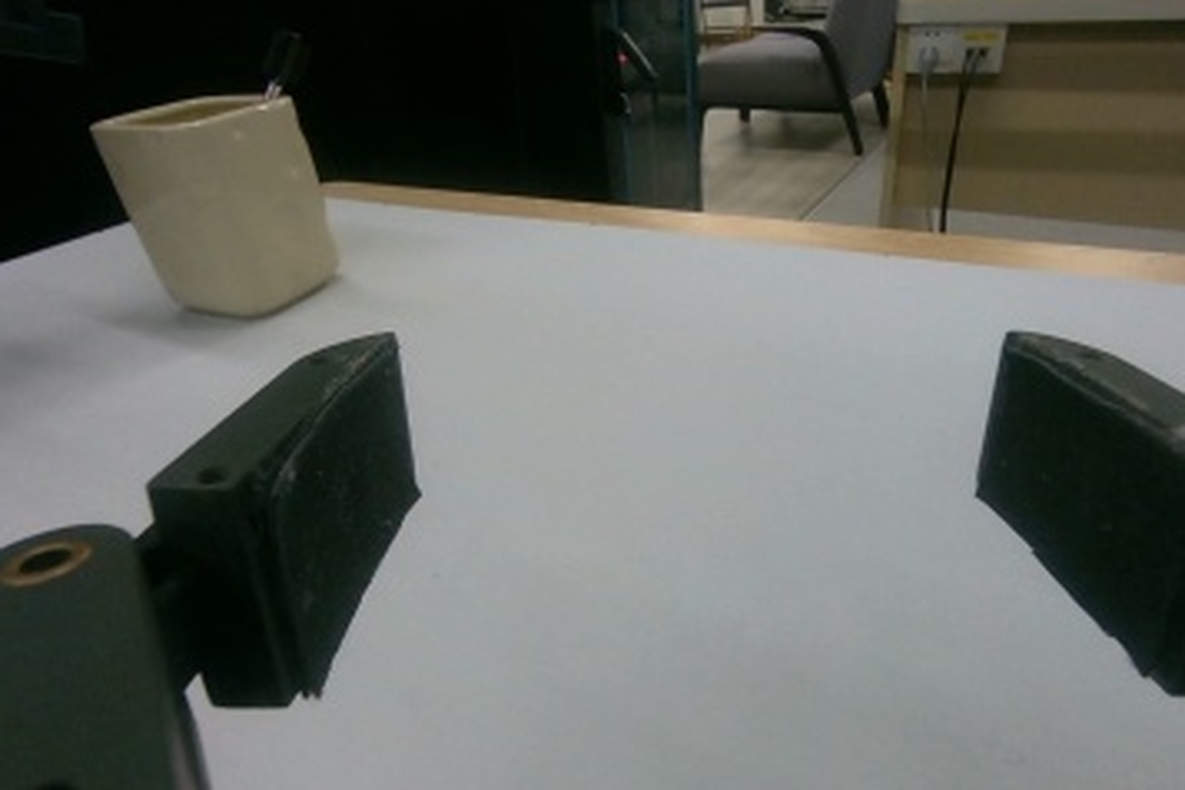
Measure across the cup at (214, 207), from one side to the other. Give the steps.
True span ≈ 10.1 cm
Opposite edges: (138, 233), (317, 173)
Span in pixels = √((317 − 138)² + (233 − 173)²) = 189 px
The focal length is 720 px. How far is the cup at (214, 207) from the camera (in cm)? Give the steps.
Depth = focal length × true span / span in pixels = 720 × 10.1 / 189 = 38.5 cm
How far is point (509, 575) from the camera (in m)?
0.229
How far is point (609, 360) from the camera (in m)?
0.344
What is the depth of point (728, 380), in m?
0.320
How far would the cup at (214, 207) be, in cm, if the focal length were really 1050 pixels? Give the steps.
Depth = focal length × true span / span in pixels = 1050 × 10.1 / 189 = 56.1 cm
